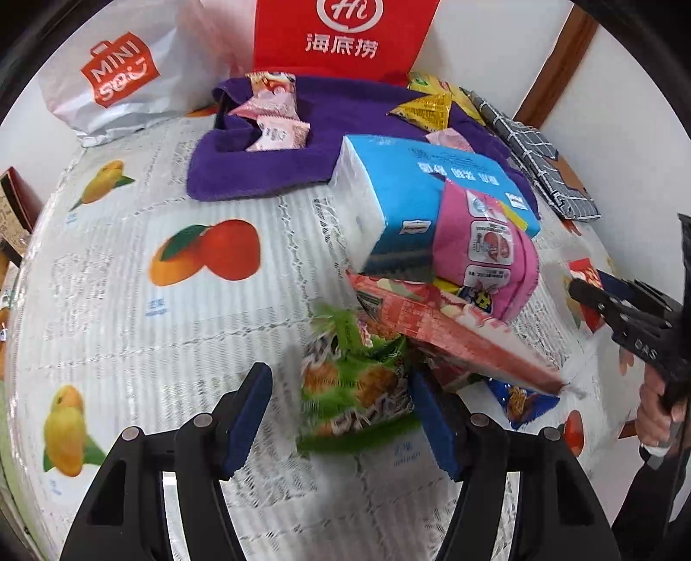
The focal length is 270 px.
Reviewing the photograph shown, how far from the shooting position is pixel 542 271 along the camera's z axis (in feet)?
0.743

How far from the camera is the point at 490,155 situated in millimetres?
262

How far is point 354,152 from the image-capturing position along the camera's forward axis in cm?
14.9

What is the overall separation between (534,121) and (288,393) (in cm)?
82.2

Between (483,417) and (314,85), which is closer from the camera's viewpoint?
(483,417)

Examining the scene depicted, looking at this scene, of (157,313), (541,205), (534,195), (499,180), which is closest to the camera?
(157,313)

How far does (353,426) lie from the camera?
10.5 cm

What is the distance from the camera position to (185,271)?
6.04 inches

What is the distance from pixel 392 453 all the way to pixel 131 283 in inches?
7.73

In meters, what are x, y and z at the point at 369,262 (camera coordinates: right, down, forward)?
(0.018, -0.023, 0.162)

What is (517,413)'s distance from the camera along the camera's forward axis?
0.130 m

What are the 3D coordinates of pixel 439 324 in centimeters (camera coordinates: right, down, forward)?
(3.7, 0.9, 9.4)

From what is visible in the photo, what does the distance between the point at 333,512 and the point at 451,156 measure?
0.798ft

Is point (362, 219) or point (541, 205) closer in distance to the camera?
point (362, 219)

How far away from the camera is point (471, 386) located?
0.502 feet

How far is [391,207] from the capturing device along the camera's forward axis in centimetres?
13.1

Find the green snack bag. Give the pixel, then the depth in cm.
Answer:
(354, 388), 10.1 cm

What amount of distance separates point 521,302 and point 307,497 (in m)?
0.160
